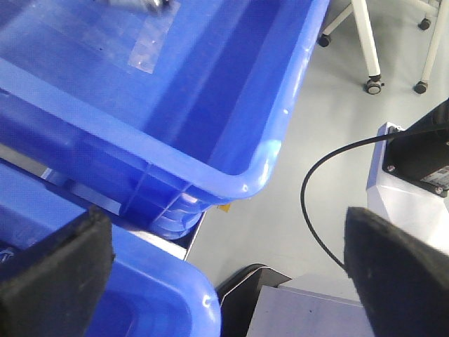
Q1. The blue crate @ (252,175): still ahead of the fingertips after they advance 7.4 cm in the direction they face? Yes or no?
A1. yes

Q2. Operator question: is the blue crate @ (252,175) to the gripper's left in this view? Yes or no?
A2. no

